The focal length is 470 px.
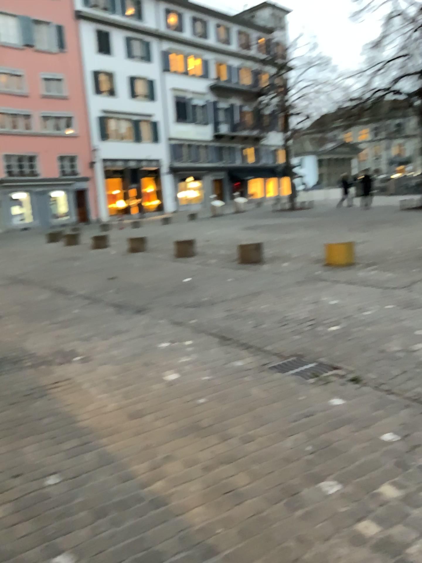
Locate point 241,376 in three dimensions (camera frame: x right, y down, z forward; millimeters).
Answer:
(254, 808, 3771)

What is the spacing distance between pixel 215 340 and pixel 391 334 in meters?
1.69

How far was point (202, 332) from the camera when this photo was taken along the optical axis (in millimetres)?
4949

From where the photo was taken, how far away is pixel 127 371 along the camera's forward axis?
13.0 ft

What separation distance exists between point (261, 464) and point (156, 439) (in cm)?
68

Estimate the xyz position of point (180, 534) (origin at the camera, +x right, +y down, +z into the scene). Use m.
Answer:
(-0.12, 1.08, 1.95)

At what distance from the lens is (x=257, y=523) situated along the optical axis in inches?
79.0

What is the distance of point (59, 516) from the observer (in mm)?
2133

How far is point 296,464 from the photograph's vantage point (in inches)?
96.6

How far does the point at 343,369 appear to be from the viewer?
377cm

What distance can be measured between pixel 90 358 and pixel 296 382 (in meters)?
1.90

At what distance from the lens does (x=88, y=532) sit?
2.00 metres

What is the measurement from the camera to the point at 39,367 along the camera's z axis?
162 inches

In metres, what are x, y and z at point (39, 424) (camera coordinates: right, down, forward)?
(-1.11, 0.97, 3.07)

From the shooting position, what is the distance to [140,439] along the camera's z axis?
111 inches

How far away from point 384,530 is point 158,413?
162 cm

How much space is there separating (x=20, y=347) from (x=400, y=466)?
3.65 m
